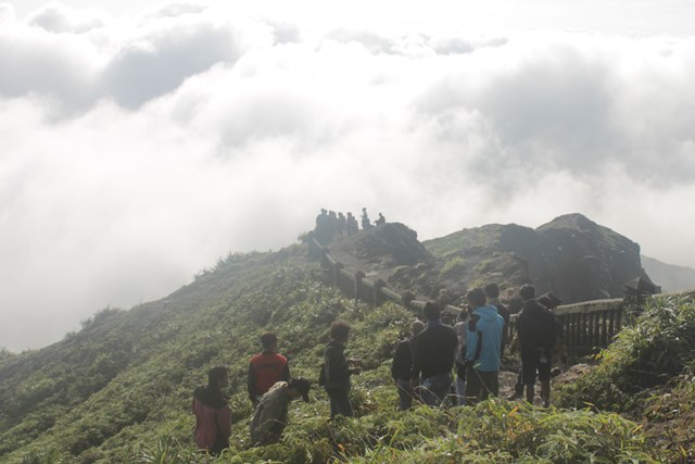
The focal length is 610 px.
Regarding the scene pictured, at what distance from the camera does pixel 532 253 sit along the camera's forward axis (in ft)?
113

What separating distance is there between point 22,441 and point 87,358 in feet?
41.9

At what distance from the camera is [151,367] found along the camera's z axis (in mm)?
27016

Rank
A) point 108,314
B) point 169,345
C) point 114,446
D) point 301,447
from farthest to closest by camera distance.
point 108,314 > point 169,345 > point 114,446 > point 301,447

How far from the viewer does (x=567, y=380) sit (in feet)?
36.4

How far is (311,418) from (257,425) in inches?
33.5

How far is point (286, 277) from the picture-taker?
3556cm

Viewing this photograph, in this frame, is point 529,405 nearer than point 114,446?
Yes

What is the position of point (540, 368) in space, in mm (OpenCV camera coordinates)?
(3130, 2222, 9859)

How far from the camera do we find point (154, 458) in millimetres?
7246

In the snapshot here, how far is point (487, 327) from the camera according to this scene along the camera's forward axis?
9.28 metres

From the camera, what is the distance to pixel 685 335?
913 cm

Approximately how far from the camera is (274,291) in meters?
33.4

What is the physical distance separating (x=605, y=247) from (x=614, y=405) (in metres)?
33.7

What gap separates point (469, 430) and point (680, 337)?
4.95 m

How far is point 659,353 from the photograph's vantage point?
9.09 m

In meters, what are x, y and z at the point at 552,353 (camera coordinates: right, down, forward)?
(3.32, 1.97, 9.84)

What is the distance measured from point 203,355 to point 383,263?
1264 cm

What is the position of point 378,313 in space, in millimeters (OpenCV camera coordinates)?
(973, 2561, 19094)

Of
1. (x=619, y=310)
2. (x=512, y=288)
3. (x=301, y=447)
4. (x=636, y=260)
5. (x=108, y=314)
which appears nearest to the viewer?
(x=301, y=447)

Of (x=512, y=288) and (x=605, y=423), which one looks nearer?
(x=605, y=423)

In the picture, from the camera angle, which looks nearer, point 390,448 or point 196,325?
point 390,448

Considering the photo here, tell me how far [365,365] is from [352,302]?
26.8 feet
